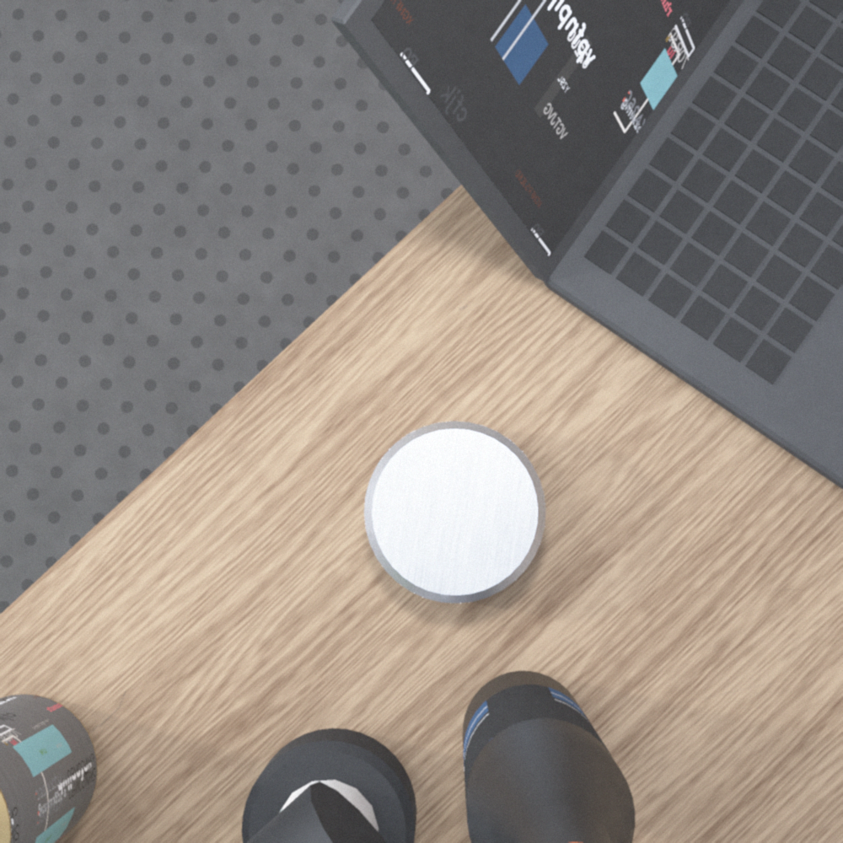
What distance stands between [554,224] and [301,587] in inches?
8.50

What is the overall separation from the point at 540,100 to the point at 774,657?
28.7 centimetres

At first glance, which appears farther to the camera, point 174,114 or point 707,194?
point 174,114

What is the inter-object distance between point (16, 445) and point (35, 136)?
1.271 feet

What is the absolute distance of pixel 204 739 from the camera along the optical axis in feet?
1.691

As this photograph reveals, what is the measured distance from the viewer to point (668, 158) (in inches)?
20.42

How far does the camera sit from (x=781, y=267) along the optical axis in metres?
0.513

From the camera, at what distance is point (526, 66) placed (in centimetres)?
44.0

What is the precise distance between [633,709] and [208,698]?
209 millimetres

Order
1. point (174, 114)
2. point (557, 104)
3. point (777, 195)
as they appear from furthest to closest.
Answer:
point (174, 114) > point (777, 195) > point (557, 104)

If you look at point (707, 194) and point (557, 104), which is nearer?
point (557, 104)

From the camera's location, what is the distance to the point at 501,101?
43.9cm

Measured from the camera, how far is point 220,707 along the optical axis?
0.516 m

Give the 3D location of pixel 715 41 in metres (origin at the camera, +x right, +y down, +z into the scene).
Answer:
(0.147, -0.190, 0.524)

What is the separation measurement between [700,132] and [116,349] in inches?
36.49

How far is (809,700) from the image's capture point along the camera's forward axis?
509 millimetres

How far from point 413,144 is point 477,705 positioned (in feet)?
3.098

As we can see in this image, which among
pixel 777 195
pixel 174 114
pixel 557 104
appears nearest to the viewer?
pixel 557 104

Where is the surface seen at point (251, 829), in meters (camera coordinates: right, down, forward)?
(-0.077, 0.186, 0.477)

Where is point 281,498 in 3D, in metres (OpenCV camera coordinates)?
(-0.070, 0.039, 0.524)

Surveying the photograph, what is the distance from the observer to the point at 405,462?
488mm

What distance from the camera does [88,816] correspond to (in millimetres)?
514
